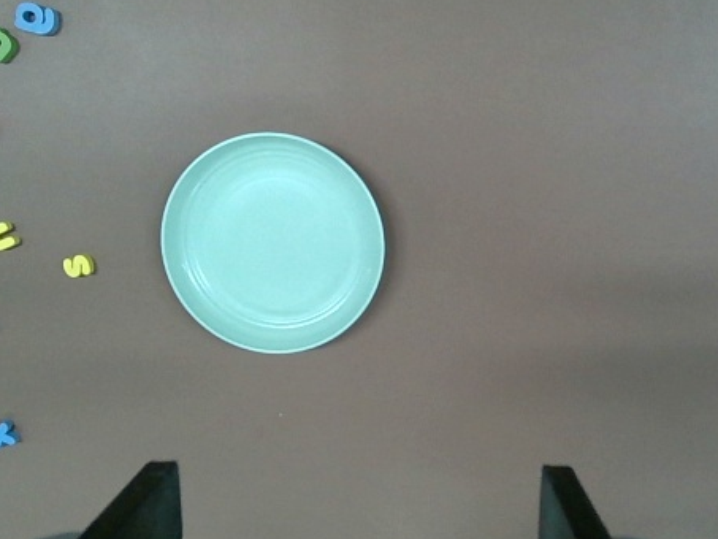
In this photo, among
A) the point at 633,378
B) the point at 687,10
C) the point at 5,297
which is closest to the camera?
the point at 687,10

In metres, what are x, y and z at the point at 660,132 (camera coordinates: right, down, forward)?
(0.267, -0.122, 0.521)

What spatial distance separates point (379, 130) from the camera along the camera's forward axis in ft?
1.789

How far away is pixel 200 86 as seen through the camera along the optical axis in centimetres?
55.3

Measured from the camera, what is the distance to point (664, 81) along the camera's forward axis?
51.2 cm

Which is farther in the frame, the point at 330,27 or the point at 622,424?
the point at 622,424

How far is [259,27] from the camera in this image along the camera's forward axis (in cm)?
53.7

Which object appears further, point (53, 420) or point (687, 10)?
point (53, 420)

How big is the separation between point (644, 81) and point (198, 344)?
47.6 centimetres

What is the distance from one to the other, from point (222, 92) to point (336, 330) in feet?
0.774

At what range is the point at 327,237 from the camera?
1.854ft

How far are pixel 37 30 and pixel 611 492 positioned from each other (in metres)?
0.686

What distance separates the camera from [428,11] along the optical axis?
0.520 metres

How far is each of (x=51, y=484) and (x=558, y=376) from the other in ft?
1.718

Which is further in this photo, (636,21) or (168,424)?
(168,424)

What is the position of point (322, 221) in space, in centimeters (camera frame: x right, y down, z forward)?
(-3.2, -4.4, 56.3)

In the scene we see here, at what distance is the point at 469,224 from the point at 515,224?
0.138ft

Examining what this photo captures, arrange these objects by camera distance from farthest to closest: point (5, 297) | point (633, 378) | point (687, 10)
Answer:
point (5, 297)
point (633, 378)
point (687, 10)

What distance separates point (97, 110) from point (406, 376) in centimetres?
37.5

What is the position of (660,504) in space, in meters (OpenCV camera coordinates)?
(0.301, 0.236, 0.593)

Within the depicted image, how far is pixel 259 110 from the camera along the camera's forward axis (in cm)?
55.2

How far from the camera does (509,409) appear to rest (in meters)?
0.588

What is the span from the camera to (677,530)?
0.597 meters
